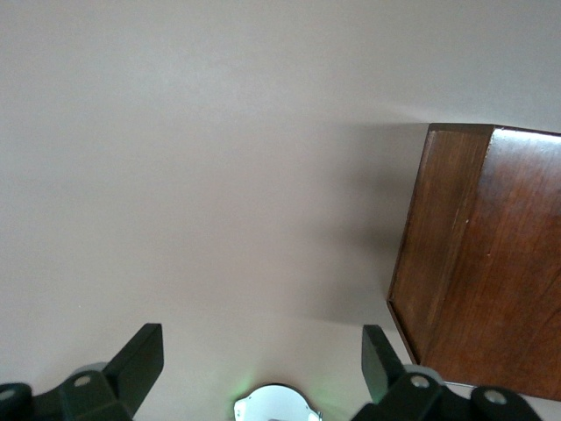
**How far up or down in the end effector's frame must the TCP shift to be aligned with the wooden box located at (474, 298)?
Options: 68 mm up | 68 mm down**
68 mm down

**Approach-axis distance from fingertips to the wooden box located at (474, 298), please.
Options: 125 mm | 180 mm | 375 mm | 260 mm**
260 mm

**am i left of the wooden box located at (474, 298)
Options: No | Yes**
Yes

